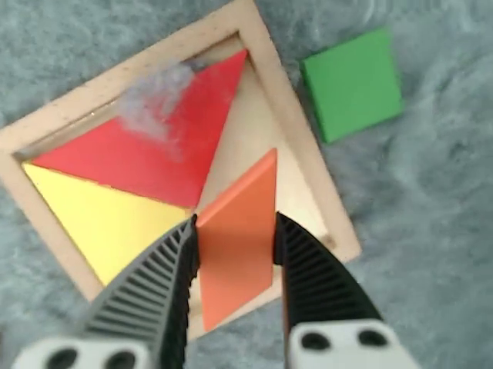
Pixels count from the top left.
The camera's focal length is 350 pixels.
Suppose the camera faces due south. Is the yellow triangle seen at (112, 223) on the west or east side of the green square?
Answer:
east
To nest the green square onto the yellow triangle seen at (112, 223), which horizontal direction must the green square move as the camera sees it: left or right?
Answer:
left
In OpenGL-style texture coordinates with v = 0 at the bottom of the image, which has the greater v, the green square or the yellow triangle seen at (112, 223)?
Answer:
the green square
